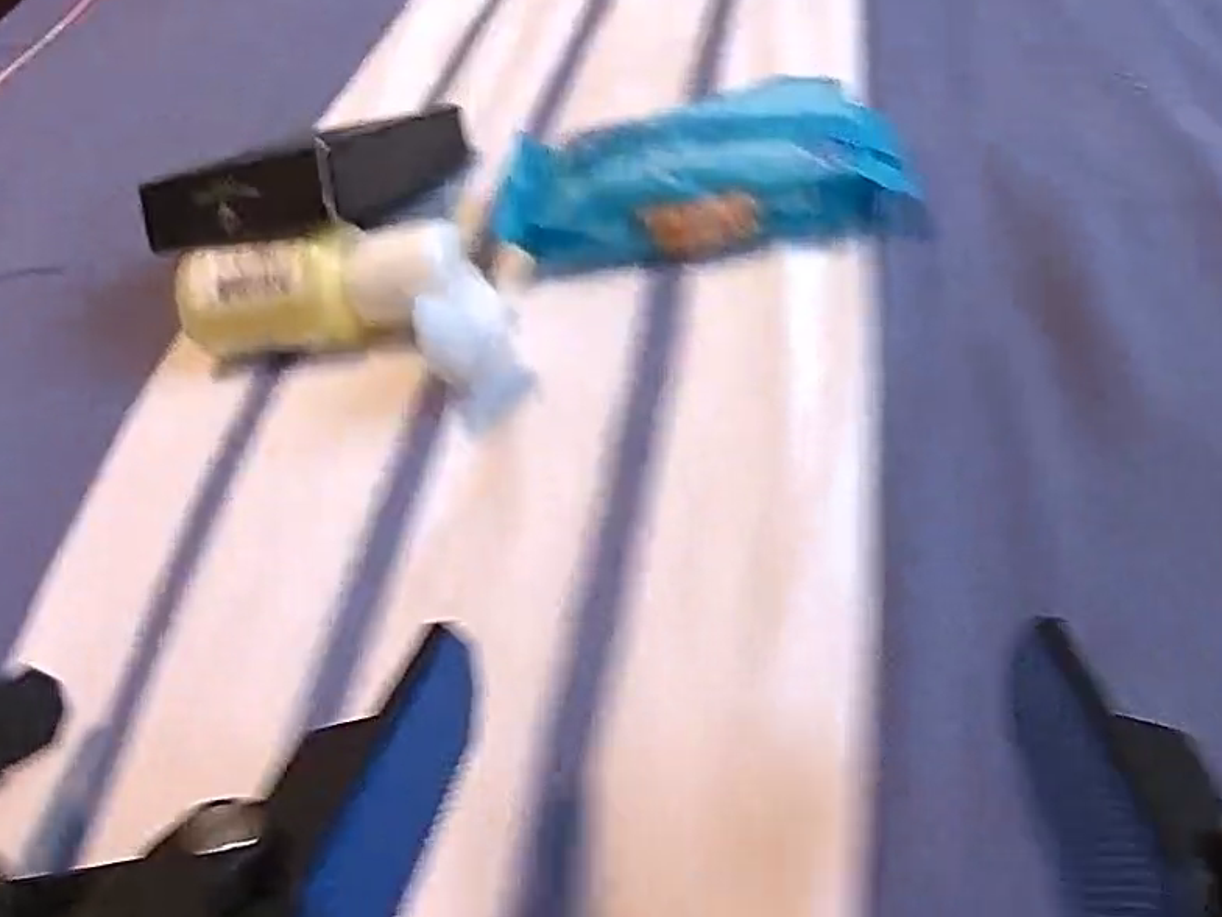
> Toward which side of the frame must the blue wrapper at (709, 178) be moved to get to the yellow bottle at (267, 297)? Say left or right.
left
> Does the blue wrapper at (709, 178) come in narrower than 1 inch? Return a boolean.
false
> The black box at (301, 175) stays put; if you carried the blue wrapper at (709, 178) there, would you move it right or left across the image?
left
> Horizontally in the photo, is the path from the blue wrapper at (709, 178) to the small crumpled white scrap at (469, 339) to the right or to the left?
left
